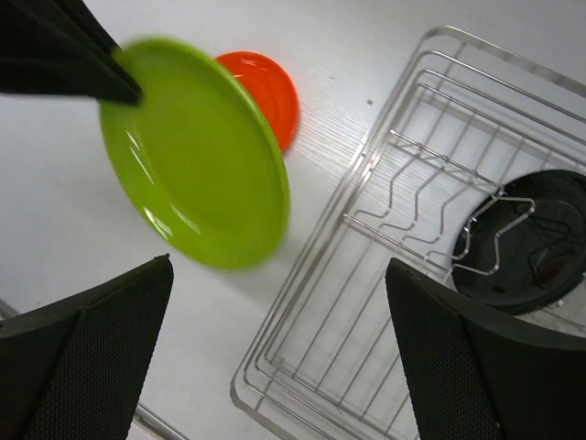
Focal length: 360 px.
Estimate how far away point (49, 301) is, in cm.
49.1
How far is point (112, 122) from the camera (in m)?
0.228
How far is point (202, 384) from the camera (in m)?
0.456
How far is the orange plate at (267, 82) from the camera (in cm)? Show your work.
True size ≈ 12.1 cm
Edge pixels: (240, 51), (296, 128)
Size in pixels = √((296 - 240)² + (128 - 51)²) = 95 px
Depth = focal length · true size / size in pixels = 360 · 12.1 / 95 = 45.9 cm
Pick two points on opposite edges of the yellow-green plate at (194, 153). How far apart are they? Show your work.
True size ≈ 13.8 cm
Edge pixels: (129, 45), (258, 260)
Size in pixels = √((258 - 129)² + (260 - 45)²) = 251 px
